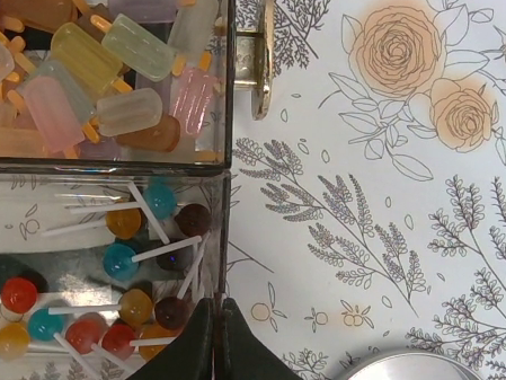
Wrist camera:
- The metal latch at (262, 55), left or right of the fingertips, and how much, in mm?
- 16 millimeters to the right
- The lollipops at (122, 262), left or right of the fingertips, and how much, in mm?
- 40 millimeters to the left
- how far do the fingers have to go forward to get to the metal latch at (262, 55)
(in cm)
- ~8.4 centimeters
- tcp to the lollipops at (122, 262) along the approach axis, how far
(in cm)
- ~3.2 centimeters
